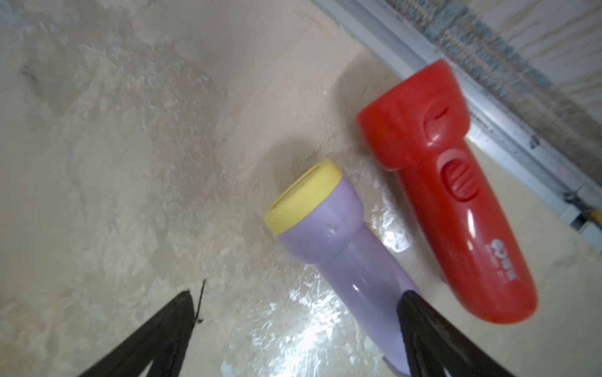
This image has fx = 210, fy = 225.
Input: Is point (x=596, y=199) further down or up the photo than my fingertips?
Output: up
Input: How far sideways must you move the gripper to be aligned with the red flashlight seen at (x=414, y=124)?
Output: 5.0 centimeters to the right
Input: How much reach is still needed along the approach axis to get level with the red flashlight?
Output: 3.1 centimeters
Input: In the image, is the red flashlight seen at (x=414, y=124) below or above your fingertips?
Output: above
